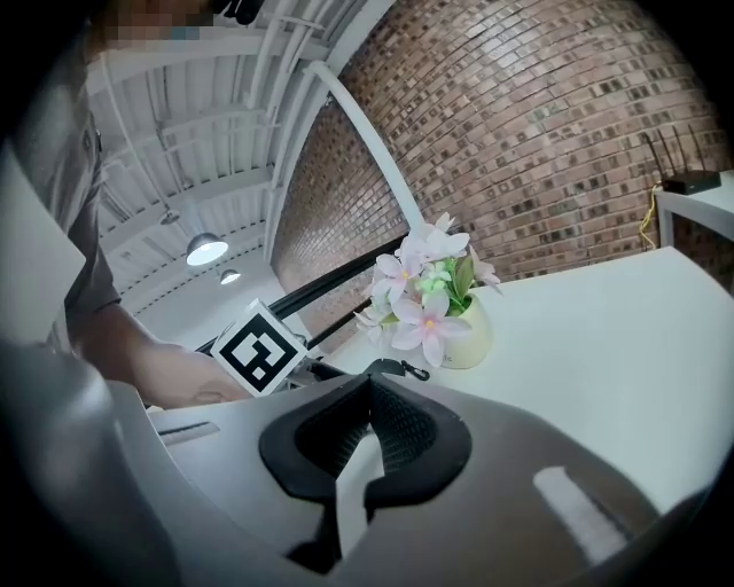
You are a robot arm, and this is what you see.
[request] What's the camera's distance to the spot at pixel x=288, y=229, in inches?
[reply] 108.7in
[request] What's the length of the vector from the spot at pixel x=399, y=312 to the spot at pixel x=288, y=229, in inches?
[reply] 124.0in
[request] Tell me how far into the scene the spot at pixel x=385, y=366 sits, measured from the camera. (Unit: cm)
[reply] 23.2cm
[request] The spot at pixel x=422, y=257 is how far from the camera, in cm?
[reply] 16.8cm
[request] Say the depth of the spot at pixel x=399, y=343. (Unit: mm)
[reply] 154mm
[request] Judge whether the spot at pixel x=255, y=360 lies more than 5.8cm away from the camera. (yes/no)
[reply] yes
